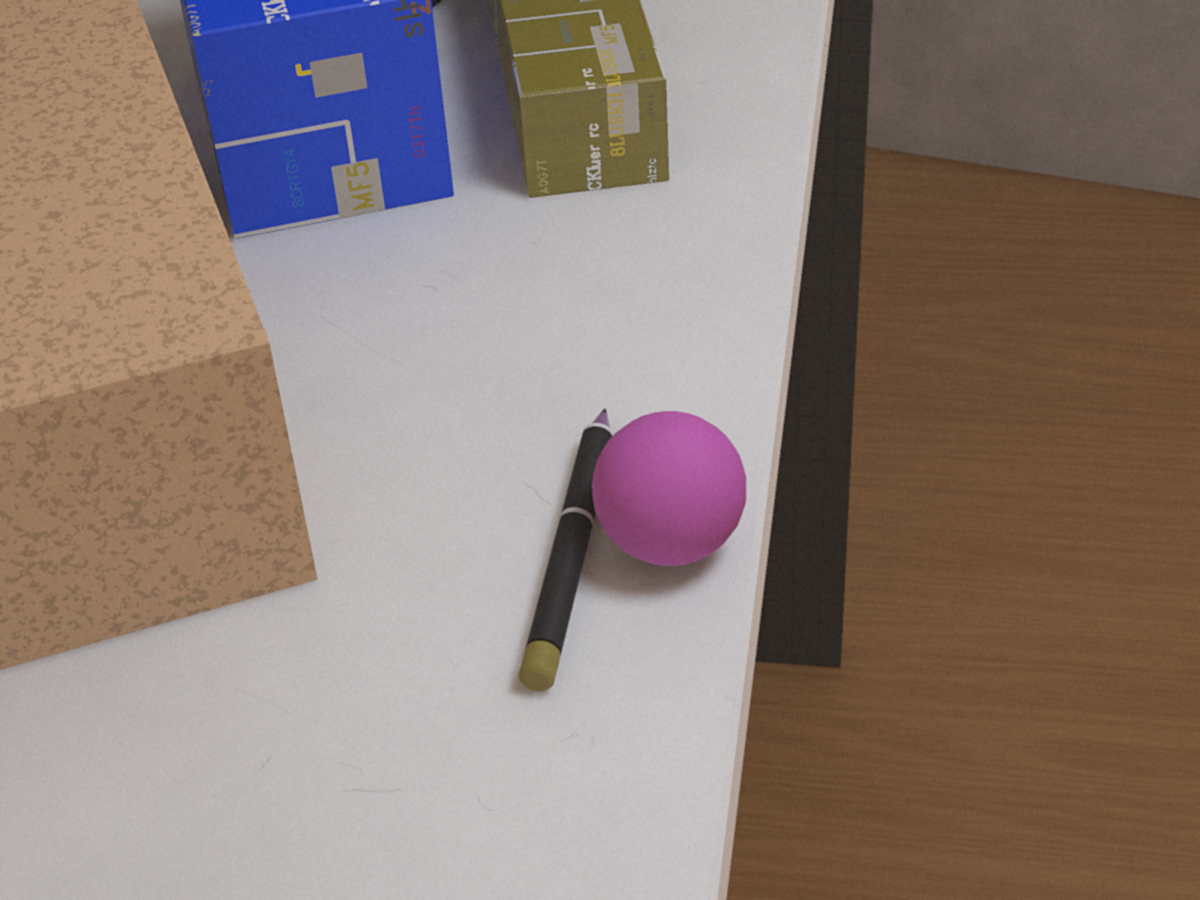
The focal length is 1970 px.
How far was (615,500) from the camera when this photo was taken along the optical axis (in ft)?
1.62

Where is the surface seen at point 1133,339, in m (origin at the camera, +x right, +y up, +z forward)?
(0.452, 0.094, 1.670)

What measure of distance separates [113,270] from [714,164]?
0.773 feet

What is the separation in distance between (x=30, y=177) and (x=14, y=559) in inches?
4.25

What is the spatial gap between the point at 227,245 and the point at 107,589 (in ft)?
0.30

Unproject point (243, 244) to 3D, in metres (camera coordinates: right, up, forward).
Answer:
(-0.114, 0.066, 0.633)

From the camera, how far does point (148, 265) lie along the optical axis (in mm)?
488

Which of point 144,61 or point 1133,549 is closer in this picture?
point 144,61

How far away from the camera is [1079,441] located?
5.174ft

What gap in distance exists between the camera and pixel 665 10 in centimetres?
73.2

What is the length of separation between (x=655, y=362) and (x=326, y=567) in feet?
0.39

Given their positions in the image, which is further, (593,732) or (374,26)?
(374,26)

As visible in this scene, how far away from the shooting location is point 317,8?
1.946ft

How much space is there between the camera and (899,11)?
179.9 cm

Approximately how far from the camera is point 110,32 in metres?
0.58

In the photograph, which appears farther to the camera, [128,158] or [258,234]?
[258,234]

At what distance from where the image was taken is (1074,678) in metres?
1.39
